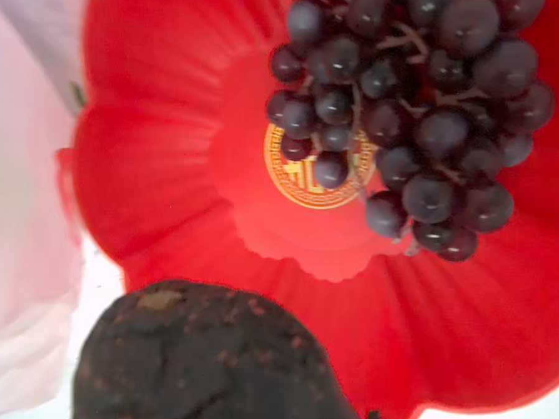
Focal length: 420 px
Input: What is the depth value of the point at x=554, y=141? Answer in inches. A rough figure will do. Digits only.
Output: 7
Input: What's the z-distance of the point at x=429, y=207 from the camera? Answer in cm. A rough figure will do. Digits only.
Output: 16
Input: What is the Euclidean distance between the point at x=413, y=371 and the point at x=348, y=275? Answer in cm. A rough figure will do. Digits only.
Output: 6
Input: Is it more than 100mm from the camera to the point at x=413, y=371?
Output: Yes.
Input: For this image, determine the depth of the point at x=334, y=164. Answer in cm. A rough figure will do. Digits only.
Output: 21
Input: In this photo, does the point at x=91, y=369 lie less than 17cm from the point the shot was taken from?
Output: Yes.
